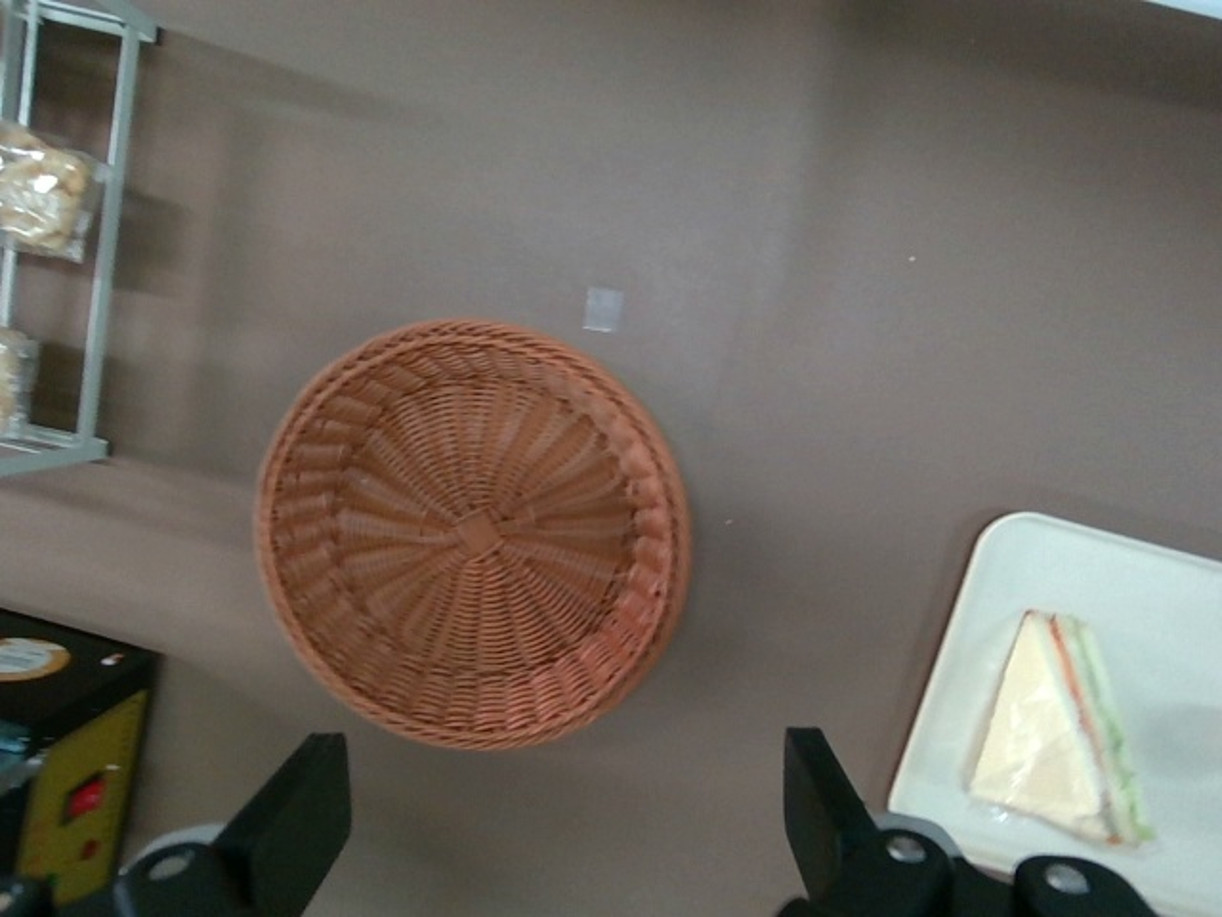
**Estimate the reddish-brown wicker basket near (472, 526)'s real width, not how big it looks in the image. (in inches) Format: JSON**
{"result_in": 11.5}

